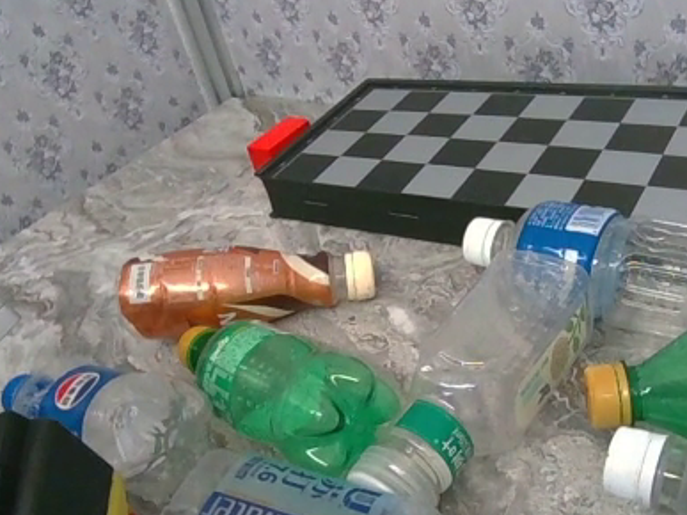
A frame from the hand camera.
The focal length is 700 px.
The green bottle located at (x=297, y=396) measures 2.3 inches across.
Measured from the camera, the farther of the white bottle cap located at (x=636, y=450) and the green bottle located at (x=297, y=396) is the green bottle.
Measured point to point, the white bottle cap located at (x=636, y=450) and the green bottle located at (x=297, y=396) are 6.3 inches apart.
